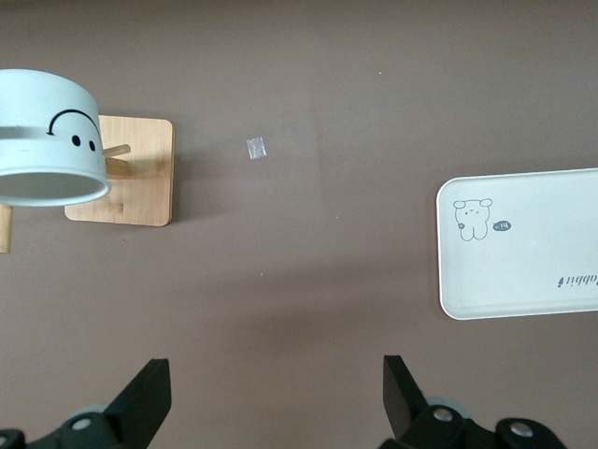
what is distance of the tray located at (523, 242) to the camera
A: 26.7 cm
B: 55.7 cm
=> B
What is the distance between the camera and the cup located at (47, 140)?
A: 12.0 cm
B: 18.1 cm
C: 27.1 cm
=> C
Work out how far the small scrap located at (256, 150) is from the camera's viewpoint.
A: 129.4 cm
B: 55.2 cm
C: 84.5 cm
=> B
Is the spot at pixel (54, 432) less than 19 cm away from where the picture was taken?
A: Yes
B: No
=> A
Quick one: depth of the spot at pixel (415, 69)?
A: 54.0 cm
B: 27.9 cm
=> A
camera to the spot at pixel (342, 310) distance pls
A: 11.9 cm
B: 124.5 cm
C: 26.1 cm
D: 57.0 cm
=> D
